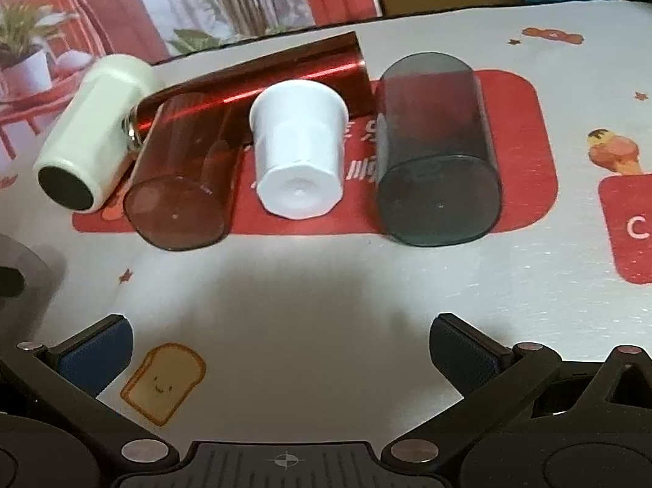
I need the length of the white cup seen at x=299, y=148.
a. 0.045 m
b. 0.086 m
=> b.
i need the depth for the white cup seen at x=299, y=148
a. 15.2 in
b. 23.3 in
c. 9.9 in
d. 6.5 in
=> c.
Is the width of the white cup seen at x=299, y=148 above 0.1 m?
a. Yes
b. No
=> b.
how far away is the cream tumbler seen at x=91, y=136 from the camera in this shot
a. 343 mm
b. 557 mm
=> a.
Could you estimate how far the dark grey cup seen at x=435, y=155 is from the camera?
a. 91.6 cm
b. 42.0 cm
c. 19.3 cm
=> c.
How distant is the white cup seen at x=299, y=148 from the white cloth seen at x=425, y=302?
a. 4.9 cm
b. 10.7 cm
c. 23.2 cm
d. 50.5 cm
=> b.
